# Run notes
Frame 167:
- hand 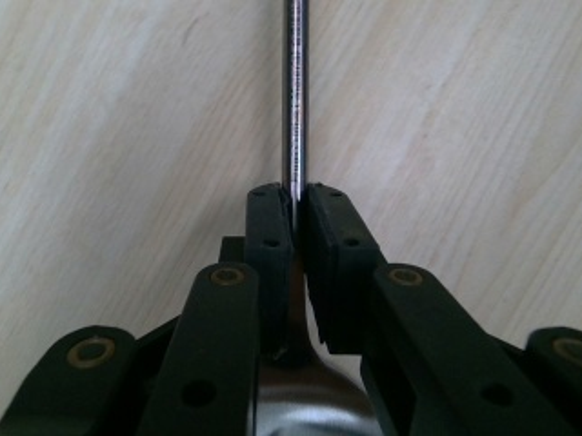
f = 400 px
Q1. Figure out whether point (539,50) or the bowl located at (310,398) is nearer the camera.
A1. The bowl located at (310,398).

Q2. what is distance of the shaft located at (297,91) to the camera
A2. About 9.5 cm.

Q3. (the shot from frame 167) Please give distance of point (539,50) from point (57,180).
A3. About 15.0 cm.

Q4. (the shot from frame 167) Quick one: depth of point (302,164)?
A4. About 9.8 cm.

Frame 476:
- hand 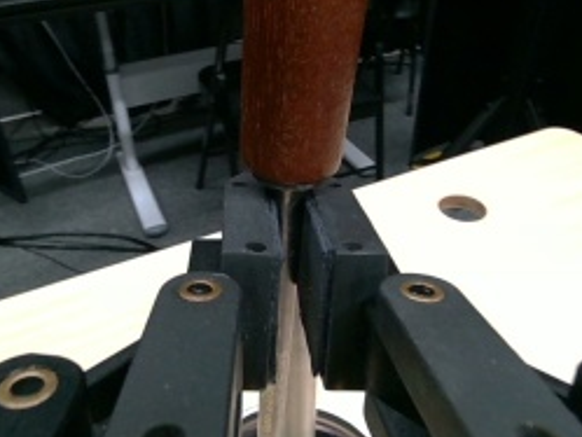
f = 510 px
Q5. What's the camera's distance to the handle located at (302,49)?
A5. About 8.3 cm.

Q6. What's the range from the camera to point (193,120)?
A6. About 197.2 cm.

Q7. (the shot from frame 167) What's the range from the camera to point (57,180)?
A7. About 10.7 cm.

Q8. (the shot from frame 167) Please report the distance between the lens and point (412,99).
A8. About 12.1 cm.

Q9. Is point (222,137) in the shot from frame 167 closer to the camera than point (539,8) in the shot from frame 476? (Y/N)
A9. Y.

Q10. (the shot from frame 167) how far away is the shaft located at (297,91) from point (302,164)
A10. About 1.7 cm.

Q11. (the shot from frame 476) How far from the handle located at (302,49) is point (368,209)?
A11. About 48.4 cm.

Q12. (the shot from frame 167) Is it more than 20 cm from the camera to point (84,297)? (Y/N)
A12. N.

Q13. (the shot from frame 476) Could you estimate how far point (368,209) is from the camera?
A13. About 56.0 cm.

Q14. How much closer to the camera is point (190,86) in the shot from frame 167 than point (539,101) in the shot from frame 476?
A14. 141.1 cm.

